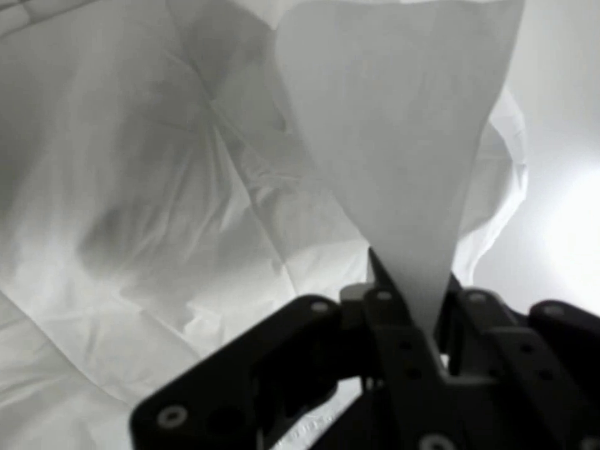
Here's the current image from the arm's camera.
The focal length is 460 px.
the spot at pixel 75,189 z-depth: 19.0 cm.
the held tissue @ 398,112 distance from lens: 15.0 cm.
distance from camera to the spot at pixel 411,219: 14.5 cm.
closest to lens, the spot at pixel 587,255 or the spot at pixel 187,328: The spot at pixel 187,328.
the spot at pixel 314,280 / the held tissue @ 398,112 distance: 12.8 cm.
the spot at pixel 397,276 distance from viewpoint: 14.4 cm.
